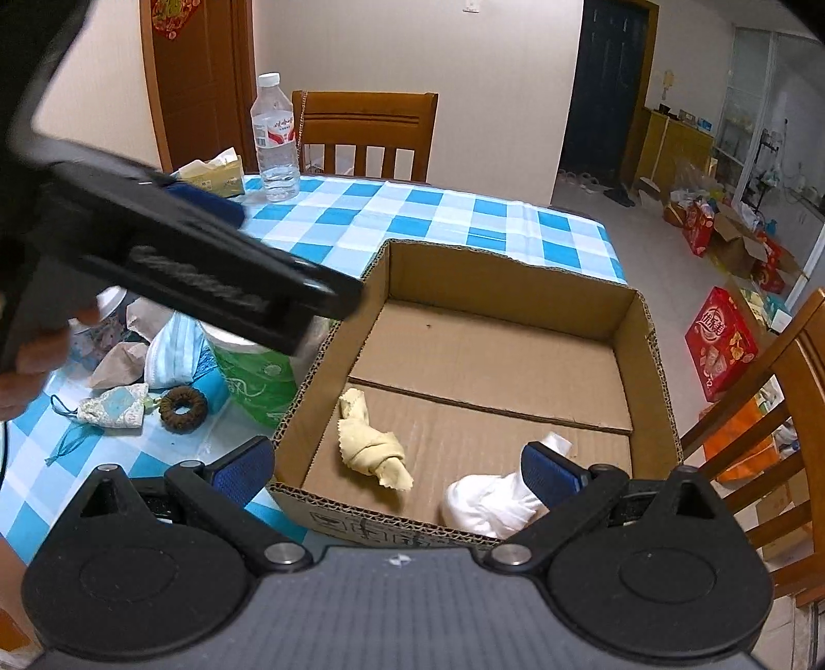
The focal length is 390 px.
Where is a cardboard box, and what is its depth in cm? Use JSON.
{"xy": [471, 352], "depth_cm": 33.8}
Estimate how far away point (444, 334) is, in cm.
35.3
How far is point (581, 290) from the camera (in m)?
0.327
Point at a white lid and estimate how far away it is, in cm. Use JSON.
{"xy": [267, 80], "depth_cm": 43.7}
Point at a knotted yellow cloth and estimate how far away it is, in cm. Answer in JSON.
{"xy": [367, 450], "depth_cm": 24.0}
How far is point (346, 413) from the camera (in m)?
0.272
